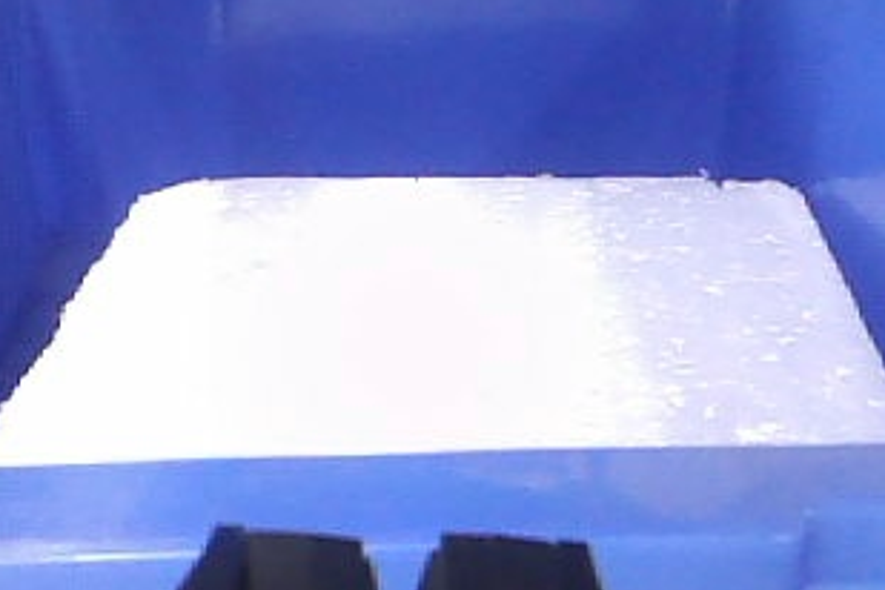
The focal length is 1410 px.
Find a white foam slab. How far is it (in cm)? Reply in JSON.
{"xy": [445, 310], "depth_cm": 42.9}
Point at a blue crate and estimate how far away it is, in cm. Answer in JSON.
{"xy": [388, 41], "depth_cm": 62.0}
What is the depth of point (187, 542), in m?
0.175
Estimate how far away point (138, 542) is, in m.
0.176
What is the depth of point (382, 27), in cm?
61.8
